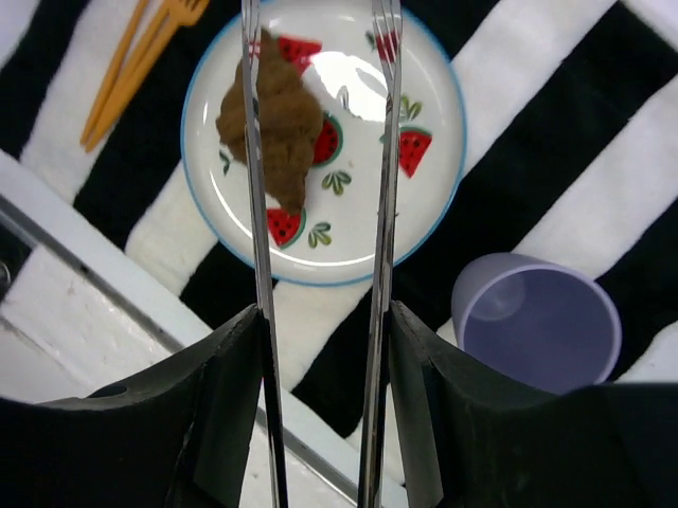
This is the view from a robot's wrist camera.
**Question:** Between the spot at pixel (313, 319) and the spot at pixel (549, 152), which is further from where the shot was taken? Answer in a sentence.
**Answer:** When the spot at pixel (549, 152) and the spot at pixel (313, 319) are compared by camera distance, the farther is the spot at pixel (313, 319).

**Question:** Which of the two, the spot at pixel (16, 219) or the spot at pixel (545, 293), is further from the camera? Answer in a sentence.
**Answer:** For the spot at pixel (16, 219) versus the spot at pixel (545, 293), the deeper object is the spot at pixel (16, 219).

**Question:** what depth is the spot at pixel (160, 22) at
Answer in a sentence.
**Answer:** The scene depth at the spot at pixel (160, 22) is 306 mm.

